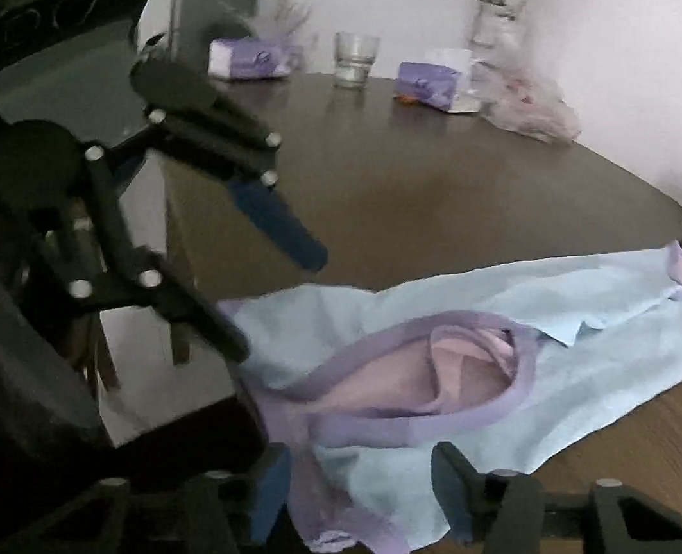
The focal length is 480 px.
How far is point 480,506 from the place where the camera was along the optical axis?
3.40 inches

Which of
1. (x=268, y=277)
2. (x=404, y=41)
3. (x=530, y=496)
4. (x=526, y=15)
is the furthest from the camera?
(x=404, y=41)

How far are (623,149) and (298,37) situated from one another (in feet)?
6.375

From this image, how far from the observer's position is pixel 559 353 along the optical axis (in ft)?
0.860

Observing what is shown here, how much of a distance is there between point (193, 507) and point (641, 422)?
0.262m

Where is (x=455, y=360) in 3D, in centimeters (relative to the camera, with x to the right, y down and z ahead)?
(5.5, 3.9, 22.3)

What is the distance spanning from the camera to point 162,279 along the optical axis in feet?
0.583

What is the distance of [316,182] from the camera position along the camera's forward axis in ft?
1.493

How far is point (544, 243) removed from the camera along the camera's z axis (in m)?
0.417

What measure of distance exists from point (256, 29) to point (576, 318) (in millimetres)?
3042

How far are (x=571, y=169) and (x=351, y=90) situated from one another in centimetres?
43.6

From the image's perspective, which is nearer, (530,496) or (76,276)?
(530,496)

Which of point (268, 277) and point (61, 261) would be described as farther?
point (268, 277)

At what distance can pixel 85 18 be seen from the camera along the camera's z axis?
0.174 metres

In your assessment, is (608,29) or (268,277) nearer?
(268,277)

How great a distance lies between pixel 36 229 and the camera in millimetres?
161

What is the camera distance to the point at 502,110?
2.701 ft

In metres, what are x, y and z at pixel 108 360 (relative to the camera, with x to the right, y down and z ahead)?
(-0.599, 0.198, 1.124)

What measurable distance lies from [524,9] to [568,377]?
39.51 inches

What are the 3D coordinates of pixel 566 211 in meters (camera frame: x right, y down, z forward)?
(0.256, -0.082, 0.508)

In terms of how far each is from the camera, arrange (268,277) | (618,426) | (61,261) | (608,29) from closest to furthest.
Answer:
1. (61,261)
2. (618,426)
3. (268,277)
4. (608,29)

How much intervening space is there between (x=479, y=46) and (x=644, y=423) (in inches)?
38.95

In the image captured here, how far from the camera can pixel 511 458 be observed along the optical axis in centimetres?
19.1
